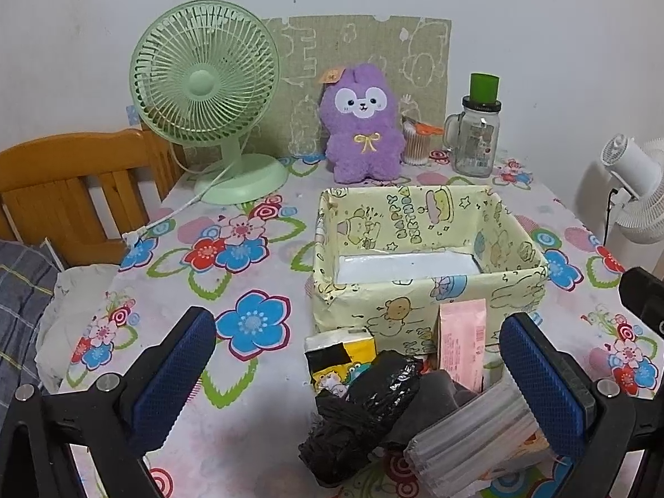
**Question:** I'd like to know the width of the purple plush toy at pixel 359,109. (Unit: millimetres) Use a full sentence.
**Answer:** Width-wise, the purple plush toy at pixel 359,109 comes in at 124 mm.

**Question:** So how far away from us is the purple plush toy at pixel 359,109 in this picture (millimetres)? Use a full sentence.
**Answer:** From the lens, the purple plush toy at pixel 359,109 is about 569 mm away.

**Question:** I'd like the distance from the camera to the pale yellow cartoon-print box at pixel 359,220. (Unit: millimetres) Use a full sentence.
**Answer:** From the lens, the pale yellow cartoon-print box at pixel 359,220 is about 383 mm away.

**Question:** What's the camera's distance to the pink packet at pixel 462,322 (millimetres)? Use a full sentence.
**Answer:** Relative to the camera, the pink packet at pixel 462,322 sits at a depth of 251 mm.

